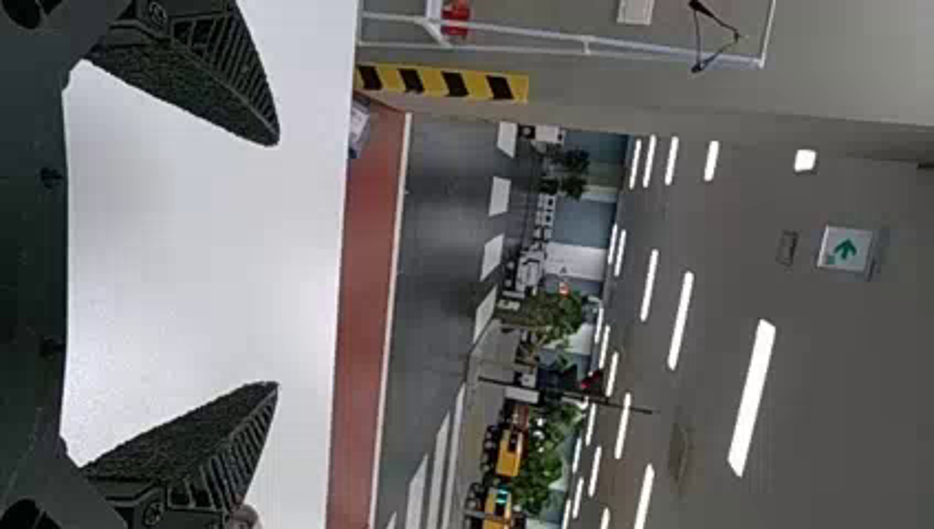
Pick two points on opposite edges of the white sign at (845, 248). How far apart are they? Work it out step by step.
True span ≈ 21.2 cm
Edge pixels: (843, 270), (848, 231)
Span in the image = √((848 − 843)² + (270 − 231)²) = 39 px
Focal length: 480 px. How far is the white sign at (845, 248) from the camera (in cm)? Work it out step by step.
Distance from the camera = focal length × true span / span in the image = 480 × 21.2 / 39 = 260.9 cm
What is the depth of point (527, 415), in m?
11.85
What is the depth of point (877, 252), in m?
2.53
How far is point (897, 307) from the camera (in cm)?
234.2
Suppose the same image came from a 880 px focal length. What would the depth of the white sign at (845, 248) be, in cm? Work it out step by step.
Distance from the camera = focal length × true span / span in the image = 880 × 21.2 / 39 = 478.4 cm
